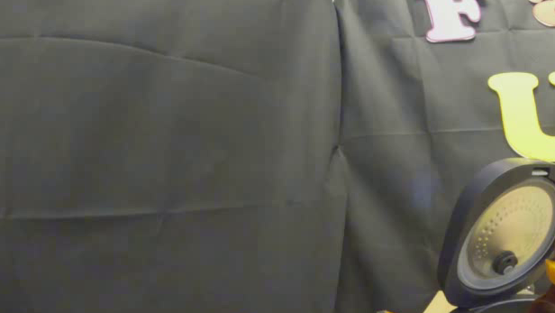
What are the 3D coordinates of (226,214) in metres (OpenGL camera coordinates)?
(-0.132, -0.164, -0.712)

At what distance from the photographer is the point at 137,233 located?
1.818ft

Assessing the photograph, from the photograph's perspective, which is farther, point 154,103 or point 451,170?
point 451,170

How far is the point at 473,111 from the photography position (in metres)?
0.770

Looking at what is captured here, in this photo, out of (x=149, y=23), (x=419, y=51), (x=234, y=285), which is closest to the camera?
(x=149, y=23)

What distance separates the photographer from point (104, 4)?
1.667ft

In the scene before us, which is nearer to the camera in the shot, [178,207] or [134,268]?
[134,268]

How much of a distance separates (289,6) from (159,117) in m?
0.730

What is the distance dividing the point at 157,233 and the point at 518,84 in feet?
3.767

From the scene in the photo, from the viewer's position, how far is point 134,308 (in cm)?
50.6

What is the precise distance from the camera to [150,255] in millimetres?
562

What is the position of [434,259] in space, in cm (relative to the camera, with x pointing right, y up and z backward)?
(52.4, -39.2, -80.5)

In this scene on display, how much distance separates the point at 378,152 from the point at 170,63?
29.14 inches

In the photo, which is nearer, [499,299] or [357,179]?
[499,299]

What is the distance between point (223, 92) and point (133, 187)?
361 mm

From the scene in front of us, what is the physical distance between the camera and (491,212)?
31.7 cm

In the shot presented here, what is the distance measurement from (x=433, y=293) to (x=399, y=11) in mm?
1301

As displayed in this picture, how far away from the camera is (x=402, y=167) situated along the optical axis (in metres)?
0.899

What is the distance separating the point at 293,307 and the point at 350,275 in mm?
278

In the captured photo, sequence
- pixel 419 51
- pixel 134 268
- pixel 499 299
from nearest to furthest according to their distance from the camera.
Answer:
pixel 499 299, pixel 134 268, pixel 419 51

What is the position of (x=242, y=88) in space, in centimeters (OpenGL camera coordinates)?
(-10.1, 21.7, -79.3)

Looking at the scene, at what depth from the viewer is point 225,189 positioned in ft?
2.366

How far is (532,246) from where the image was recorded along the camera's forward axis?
0.322m
